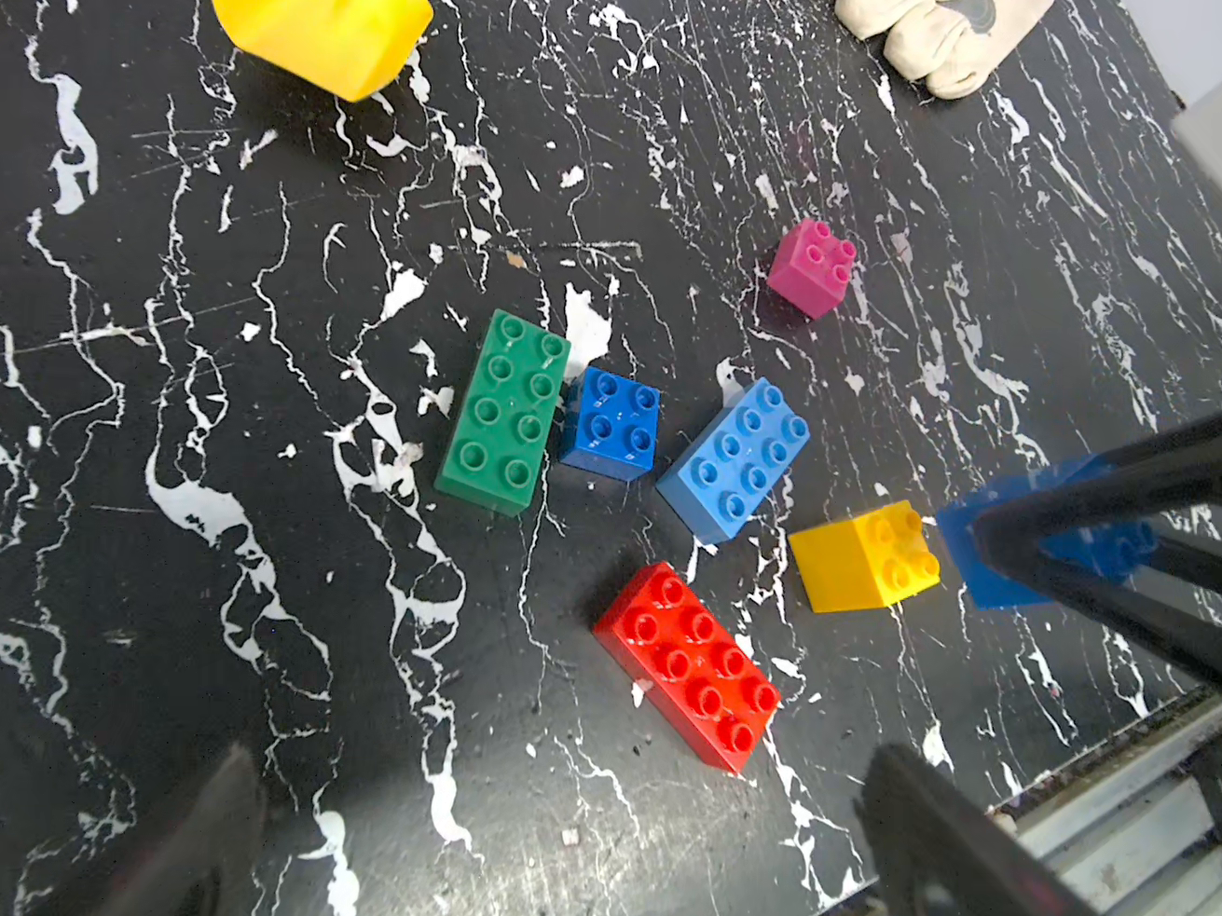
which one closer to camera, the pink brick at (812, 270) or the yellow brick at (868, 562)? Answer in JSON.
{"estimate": "yellow brick"}

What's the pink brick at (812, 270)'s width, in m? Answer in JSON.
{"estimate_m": 0.037}

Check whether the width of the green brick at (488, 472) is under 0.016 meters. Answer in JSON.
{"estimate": false}

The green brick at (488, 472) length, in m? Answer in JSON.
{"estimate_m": 0.065}

